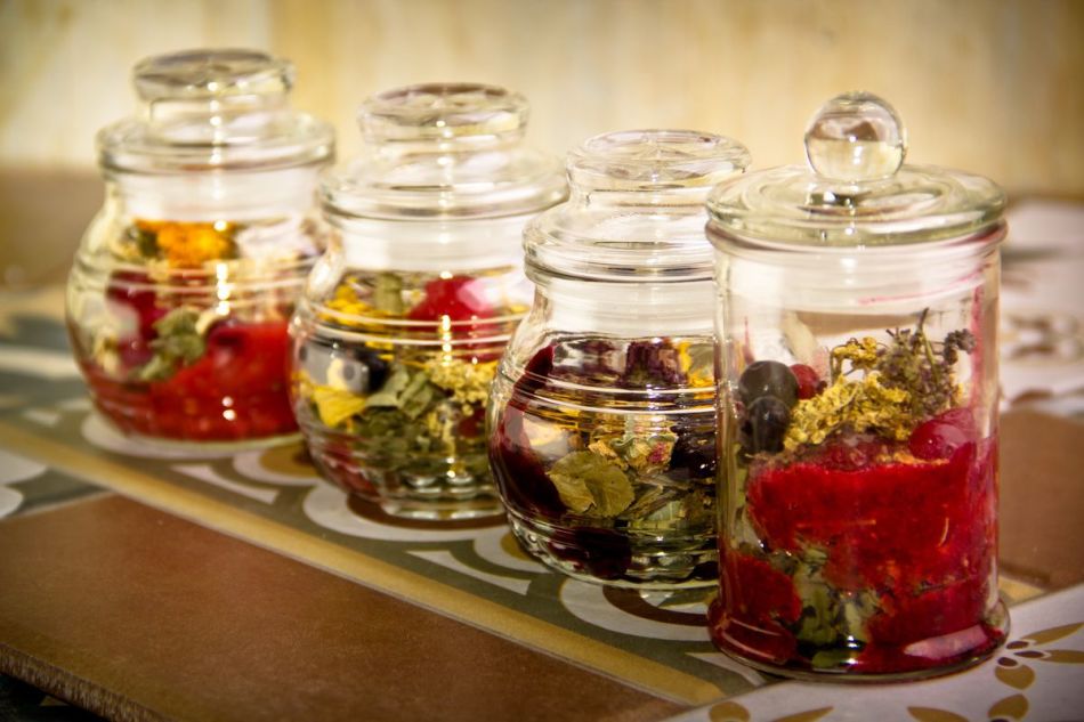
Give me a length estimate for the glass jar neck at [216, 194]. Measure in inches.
about 2.7 in
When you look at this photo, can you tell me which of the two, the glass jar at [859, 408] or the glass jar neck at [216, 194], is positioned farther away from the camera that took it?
the glass jar neck
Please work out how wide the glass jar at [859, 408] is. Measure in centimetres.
about 6.7 cm
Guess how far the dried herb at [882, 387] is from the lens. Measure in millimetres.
about 582 mm
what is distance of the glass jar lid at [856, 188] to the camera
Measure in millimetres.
about 593 mm
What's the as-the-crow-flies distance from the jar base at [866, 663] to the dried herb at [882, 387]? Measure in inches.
about 2.8 in
